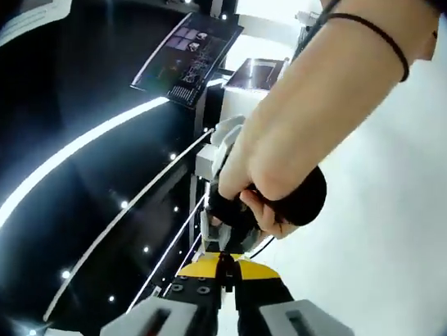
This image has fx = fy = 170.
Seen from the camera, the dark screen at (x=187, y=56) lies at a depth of 69.4 cm.
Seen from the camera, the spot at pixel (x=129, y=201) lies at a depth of 268.9 cm.
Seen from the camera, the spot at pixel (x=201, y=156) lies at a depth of 462.4 cm.
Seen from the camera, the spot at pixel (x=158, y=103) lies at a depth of 235.5 cm.
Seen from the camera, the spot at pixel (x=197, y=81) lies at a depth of 70.3 cm.
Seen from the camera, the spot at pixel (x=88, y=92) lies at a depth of 148.6 cm.
